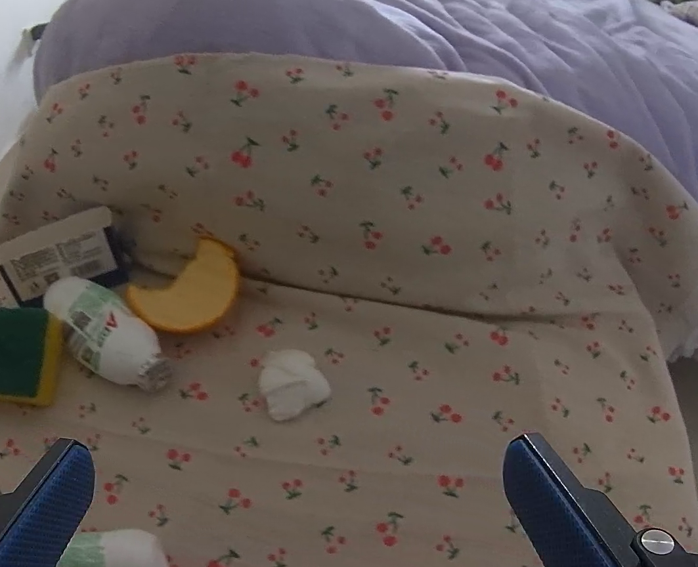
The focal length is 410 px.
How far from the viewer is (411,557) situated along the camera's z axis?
206 mm

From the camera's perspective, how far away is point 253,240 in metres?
0.29

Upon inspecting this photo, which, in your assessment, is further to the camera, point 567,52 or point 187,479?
point 567,52

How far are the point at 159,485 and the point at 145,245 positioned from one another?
174 millimetres

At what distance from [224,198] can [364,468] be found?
0.18 metres

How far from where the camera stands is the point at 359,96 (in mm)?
253

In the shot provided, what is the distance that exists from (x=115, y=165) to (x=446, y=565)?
306 mm

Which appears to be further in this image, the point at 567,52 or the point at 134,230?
the point at 567,52

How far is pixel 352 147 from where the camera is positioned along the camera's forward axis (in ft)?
0.86

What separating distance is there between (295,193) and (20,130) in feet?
3.79

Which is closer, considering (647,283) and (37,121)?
(37,121)

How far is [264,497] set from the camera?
0.738ft

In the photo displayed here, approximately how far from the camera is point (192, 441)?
24.4 cm

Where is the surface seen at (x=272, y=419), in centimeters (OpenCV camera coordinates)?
(-4.3, 7.8, 25.8)

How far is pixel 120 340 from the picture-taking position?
255 mm

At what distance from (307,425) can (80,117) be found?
0.25 metres

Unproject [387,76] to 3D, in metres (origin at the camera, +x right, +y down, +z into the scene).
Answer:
(0.024, -0.121, 0.256)

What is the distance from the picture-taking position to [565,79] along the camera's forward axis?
0.32 metres

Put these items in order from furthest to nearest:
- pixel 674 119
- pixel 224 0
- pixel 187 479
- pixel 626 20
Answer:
1. pixel 626 20
2. pixel 674 119
3. pixel 224 0
4. pixel 187 479

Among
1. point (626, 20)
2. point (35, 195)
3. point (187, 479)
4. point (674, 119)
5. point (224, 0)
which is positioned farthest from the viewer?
point (626, 20)

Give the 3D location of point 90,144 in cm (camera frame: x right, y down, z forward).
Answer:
(-17.0, -9.5, 26.8)

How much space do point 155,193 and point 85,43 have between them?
134 mm

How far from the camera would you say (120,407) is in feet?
0.83
